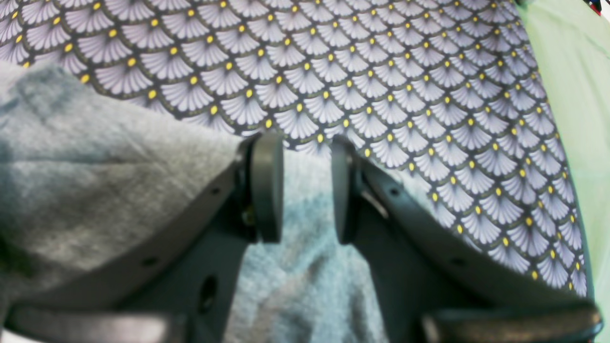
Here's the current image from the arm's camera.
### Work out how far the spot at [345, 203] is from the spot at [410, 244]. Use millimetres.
I get 32 millimetres.

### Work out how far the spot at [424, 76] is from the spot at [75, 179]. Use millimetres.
I get 273 millimetres.

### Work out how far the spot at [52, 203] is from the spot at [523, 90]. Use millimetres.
I get 399 millimetres.

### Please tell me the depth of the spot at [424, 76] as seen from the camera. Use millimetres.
Looks like 241 millimetres.

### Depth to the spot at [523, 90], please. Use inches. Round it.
Roughly 11 inches.

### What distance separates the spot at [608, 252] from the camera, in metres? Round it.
0.24 metres or so.

